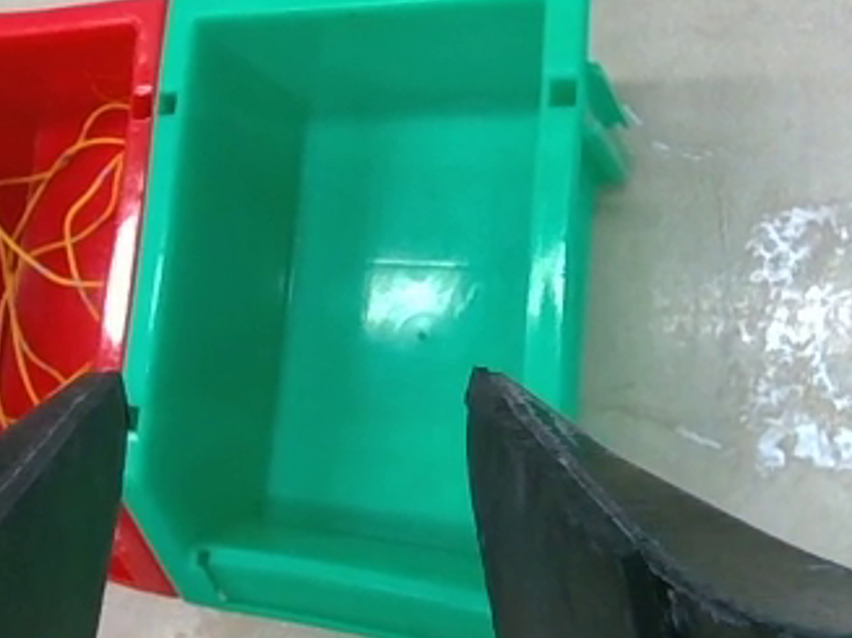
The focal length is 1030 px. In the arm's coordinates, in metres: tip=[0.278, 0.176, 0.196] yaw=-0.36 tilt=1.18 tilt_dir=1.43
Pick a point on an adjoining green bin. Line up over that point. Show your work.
Adjoining green bin: pixel (386, 152)
Spot straight below the gripper: (575, 464)
Gap right in the picture ~ -0.054 m
Gap up in the picture ~ 0.104 m
Picture right, in the arm's axes = (cos(yaw), sin(yaw)) = (cos(-0.36), sin(-0.36)) = (0.936, -0.352)
Picture up, in the arm's axes = (-sin(yaw), cos(yaw)) = (0.352, 0.936)
Move = gap right * picture right + gap up * picture up = -0.054 * (0.936, -0.352) + 0.104 * (0.352, 0.936) = (-0.014, 0.116) m
Goal = tip + move = (0.278, 0.176) + (-0.014, 0.116) = (0.264, 0.292) m
Distance to move = sqrt((-0.014)**2 + 0.116**2) = 0.117 m
Lined up already (within 0.02 m)? 0.117 >= 0.02, so no
